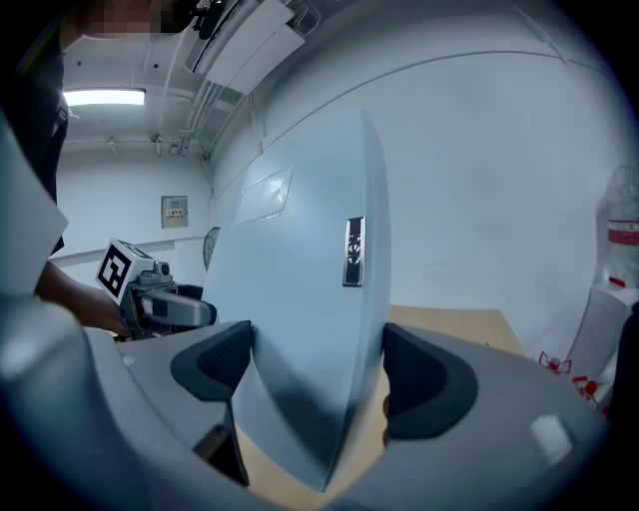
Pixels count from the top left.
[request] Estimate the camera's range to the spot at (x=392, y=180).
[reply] ~0.69 m
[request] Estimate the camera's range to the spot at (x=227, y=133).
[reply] ~1.80 m
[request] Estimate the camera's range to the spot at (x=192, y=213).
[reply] ~2.17 m
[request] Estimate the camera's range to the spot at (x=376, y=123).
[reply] ~0.67 m
